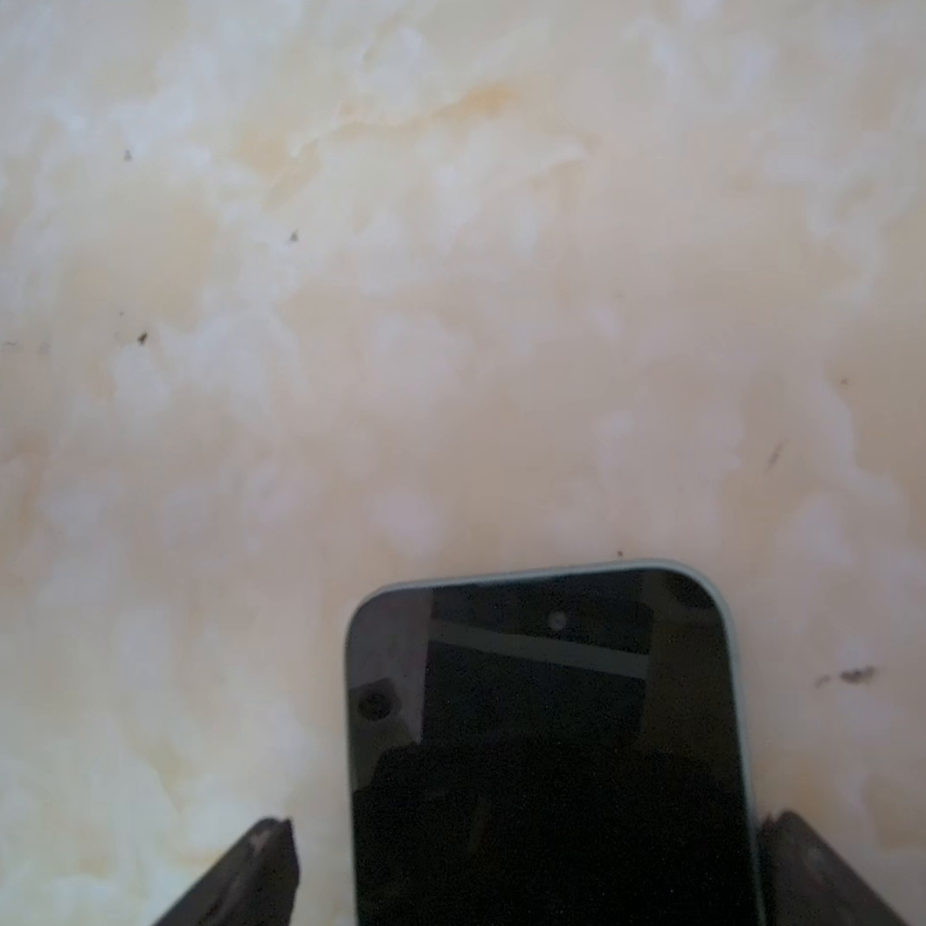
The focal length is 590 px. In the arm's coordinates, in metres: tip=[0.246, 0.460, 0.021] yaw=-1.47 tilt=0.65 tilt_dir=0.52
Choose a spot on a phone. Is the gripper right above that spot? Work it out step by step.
Phone: pixel (553, 818)
Going straight down, the gripper lands at: (536, 836)
Offset right in the image ≈ 0.002 m
Offset up in the image ≈ 0.003 m
Image right, in the arm's axes = (cos(yaw), sin(yaw)) = (cos(-1.47), sin(-1.47)) = (0.101, -0.995)
Image up, in the arm's axes = (-sin(yaw), cos(yaw)) = (0.995, 0.101)
Move = offset right × image right + offset up × image up = 0.002 × (0.101, -0.995) + 0.003 × (0.995, 0.101) = (0.003, -0.002) m
Target = tip + move = (0.246, 0.460) + (0.003, -0.002) = (0.249, 0.458) m
Length of the move = √(0.003² + (-0.002)²) = 0.004 m
Lined up (within 0.02 m)? 0.004 < 0.02, so yes
